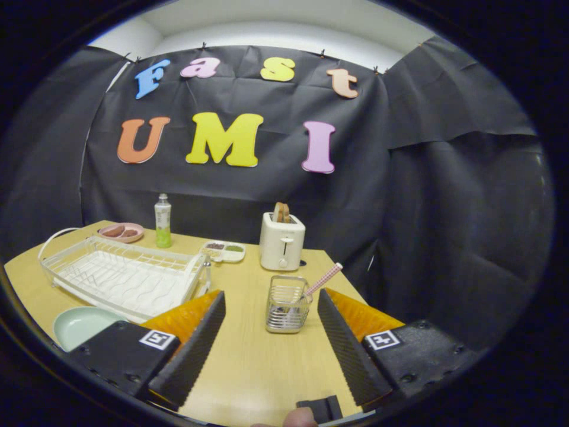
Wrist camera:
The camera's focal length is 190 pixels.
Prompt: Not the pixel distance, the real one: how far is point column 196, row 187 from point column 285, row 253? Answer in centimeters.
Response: 55.0 cm

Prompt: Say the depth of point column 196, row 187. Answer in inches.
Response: 31.8 in

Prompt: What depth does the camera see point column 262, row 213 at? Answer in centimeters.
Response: 88.1 cm

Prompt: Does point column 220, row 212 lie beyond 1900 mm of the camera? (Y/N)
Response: N

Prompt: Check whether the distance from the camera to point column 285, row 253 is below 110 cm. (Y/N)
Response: Y

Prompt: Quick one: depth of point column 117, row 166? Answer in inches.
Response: 26.9 in

